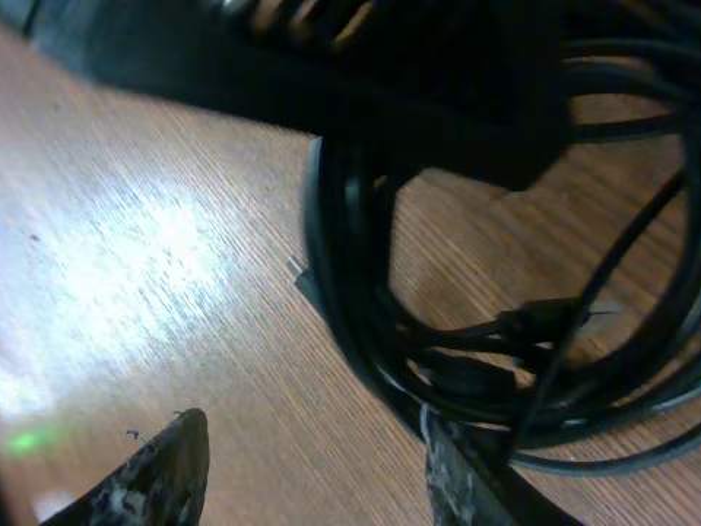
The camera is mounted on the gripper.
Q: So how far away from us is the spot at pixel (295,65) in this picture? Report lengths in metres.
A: 0.061 m.
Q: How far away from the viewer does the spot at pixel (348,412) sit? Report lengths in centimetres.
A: 18.1 cm.
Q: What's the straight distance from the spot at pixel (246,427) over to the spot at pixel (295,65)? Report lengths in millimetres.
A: 173 mm.
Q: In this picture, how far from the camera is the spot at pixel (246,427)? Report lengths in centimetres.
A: 20.0 cm.
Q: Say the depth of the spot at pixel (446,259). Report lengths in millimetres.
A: 169 mm.
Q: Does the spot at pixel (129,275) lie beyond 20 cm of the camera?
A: Yes.
